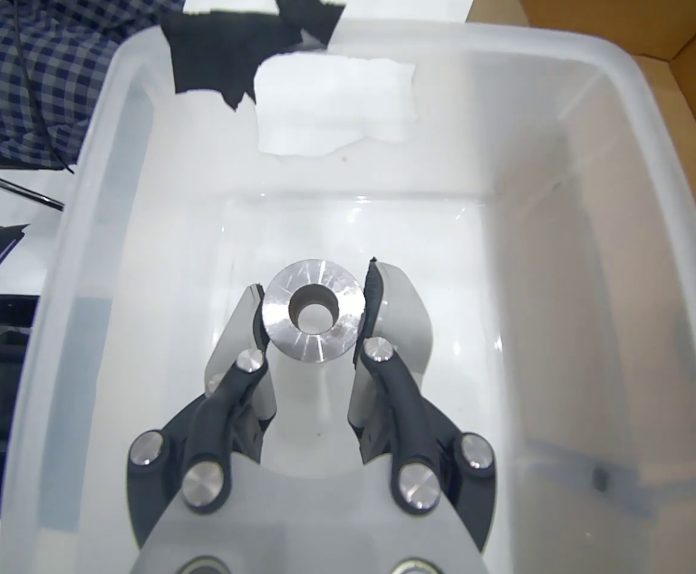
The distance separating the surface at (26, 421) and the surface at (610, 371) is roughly 18.7 cm.
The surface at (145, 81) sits 10.2 cm from the camera.
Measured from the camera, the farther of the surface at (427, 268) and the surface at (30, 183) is the surface at (30, 183).
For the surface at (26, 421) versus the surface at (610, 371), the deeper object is the surface at (610, 371).
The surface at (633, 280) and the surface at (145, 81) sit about 19.6 cm from each other.
